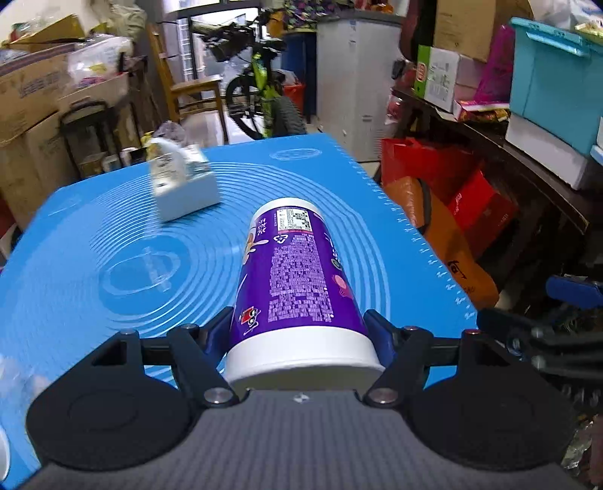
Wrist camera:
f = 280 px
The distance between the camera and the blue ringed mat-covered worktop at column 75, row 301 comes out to 250 mm.
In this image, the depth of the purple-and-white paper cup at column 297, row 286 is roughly 119 mm.
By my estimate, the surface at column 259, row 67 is 1023 mm from the camera.
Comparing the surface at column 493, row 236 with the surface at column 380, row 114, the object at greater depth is the surface at column 380, row 114.
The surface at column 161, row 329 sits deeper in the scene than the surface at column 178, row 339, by 146 mm.
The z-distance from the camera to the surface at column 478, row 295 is 564 mm.
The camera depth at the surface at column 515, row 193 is 654 mm.
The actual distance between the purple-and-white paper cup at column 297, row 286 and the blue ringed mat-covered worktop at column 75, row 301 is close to 301 mm.
